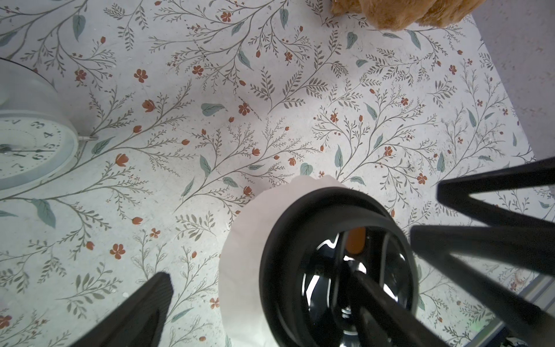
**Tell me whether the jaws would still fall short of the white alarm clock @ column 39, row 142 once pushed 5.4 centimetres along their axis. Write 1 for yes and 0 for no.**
1

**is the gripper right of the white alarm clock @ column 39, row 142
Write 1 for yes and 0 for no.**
1

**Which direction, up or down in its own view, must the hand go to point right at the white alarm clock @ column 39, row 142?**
up

